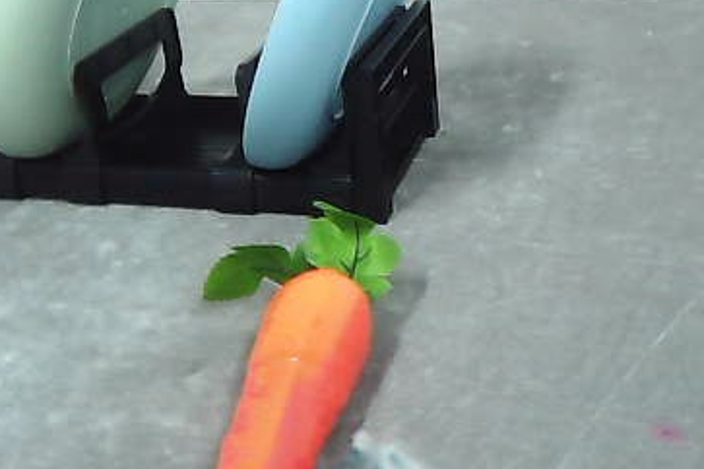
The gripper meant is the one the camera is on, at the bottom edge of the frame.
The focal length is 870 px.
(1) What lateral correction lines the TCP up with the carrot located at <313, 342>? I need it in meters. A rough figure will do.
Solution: 0.02 meters to the left.
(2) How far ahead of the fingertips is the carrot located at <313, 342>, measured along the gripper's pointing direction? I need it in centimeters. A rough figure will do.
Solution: 17 centimeters.
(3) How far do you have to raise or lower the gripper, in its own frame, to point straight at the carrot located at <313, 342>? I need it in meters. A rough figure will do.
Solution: 0.05 meters down.
